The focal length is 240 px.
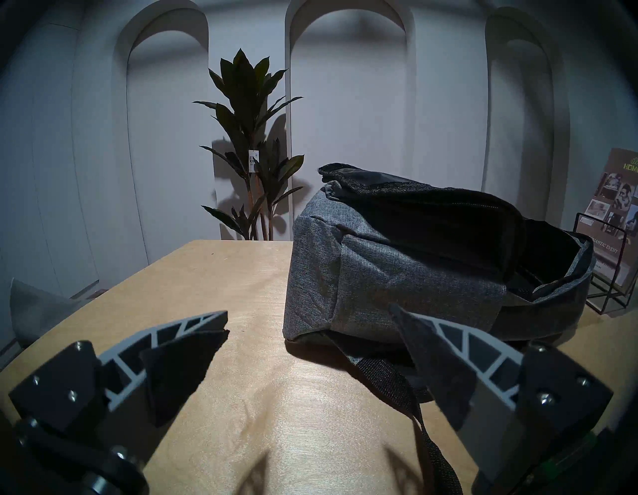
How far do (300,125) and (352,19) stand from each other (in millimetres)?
809

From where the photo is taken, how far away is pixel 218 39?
1.294m

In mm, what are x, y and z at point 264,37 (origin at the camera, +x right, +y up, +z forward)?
(-303, 1262, 1290)

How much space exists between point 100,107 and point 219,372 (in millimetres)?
2190

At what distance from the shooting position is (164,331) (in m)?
0.084

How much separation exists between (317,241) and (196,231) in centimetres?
193.0

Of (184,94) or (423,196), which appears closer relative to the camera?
(423,196)

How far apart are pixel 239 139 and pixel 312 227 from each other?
127.4 cm

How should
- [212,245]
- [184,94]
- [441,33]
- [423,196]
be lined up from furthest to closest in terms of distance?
[184,94], [441,33], [212,245], [423,196]

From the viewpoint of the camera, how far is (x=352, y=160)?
1.681m

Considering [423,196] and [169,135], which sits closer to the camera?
[423,196]

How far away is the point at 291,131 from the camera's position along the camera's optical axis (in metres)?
1.643

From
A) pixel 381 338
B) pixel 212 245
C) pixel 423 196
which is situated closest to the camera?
pixel 423 196

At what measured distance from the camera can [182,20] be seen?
4.544 feet

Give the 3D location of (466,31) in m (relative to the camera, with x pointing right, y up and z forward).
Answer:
(0.966, 1.367, 1.205)

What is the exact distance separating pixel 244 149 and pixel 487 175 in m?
1.710

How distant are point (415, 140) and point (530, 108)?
1.094 metres

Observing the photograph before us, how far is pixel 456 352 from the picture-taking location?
0.227 feet

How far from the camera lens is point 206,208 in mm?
1351

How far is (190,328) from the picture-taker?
9.1cm

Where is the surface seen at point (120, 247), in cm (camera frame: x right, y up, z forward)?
(-157.1, -0.9, 178.3)

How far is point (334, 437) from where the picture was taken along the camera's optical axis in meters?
0.171
